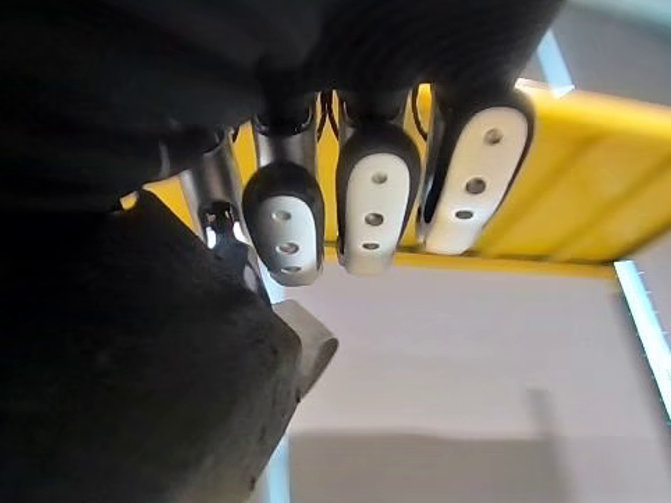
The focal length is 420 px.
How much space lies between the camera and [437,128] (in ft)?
0.253

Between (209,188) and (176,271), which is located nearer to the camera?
(176,271)

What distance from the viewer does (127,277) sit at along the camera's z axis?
0.078 metres

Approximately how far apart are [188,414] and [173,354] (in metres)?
0.011

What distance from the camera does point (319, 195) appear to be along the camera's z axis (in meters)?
0.101

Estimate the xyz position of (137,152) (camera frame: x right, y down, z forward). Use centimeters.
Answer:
(-2.9, -1.4, 6.3)

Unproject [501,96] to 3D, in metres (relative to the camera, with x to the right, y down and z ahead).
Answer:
(0.025, -0.023, 0.067)

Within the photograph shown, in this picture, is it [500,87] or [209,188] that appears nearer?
[500,87]

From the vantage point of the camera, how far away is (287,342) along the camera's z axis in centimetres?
11.6

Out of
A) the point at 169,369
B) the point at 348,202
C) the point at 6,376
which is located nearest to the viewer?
the point at 6,376

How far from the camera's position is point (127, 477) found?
0.053 meters

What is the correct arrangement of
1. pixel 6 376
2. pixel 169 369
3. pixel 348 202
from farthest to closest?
1. pixel 348 202
2. pixel 169 369
3. pixel 6 376

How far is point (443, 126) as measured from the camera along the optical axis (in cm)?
7.4

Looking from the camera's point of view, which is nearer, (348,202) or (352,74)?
(352,74)

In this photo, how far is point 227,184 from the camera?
0.387ft

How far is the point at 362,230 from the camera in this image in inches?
4.01

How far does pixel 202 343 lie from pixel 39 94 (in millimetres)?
50

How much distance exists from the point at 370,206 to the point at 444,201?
1.6 centimetres

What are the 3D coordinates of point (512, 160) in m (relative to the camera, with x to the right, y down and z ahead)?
(0.033, -0.017, 0.080)

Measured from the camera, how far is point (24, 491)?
5.7 cm

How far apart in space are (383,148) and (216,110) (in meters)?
0.032

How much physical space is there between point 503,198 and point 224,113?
60mm
